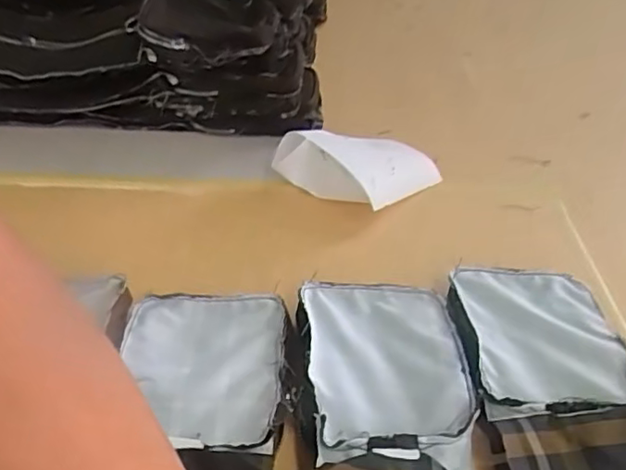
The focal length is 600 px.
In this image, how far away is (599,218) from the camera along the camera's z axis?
54.7cm

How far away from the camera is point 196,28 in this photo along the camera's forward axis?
0.59 m

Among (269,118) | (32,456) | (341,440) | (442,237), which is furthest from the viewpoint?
(269,118)

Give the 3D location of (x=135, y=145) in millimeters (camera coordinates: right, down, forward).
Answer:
(-190, -96, 641)

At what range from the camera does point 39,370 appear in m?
0.21

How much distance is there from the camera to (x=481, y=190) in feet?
1.91

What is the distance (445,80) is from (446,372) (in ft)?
2.13

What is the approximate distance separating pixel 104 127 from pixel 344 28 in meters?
0.44

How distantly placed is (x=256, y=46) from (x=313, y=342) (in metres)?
0.31

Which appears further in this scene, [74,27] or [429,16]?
[429,16]

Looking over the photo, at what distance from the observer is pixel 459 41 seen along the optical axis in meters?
0.90

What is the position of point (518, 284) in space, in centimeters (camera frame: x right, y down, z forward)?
(16.1, 3.9, 47.0)

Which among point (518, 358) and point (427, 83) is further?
point (427, 83)

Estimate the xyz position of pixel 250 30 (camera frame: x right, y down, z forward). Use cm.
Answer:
(-6.2, -20.2, 59.0)

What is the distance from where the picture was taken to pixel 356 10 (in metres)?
0.88

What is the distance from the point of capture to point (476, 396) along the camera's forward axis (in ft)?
1.28

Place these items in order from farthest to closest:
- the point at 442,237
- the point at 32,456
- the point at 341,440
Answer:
the point at 442,237 > the point at 341,440 > the point at 32,456

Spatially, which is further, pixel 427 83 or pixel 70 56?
pixel 427 83

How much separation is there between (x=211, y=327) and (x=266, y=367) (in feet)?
0.19

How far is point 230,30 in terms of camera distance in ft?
1.97

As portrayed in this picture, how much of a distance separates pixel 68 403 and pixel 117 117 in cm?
46.7

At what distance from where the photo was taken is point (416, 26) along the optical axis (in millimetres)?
895
